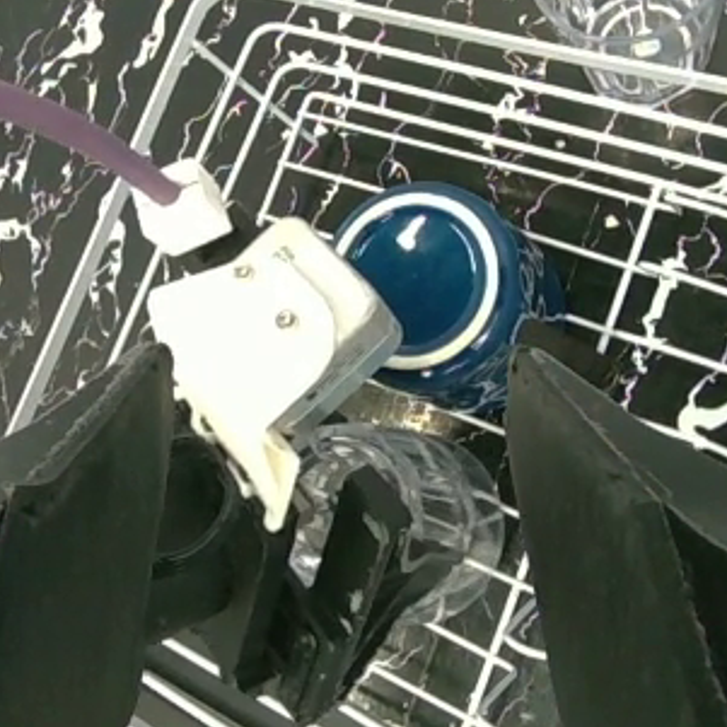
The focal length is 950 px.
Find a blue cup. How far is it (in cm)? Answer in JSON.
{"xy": [460, 276], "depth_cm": 36.2}
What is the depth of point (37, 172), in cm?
60.2
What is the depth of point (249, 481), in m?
0.250
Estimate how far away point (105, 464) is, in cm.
10.9
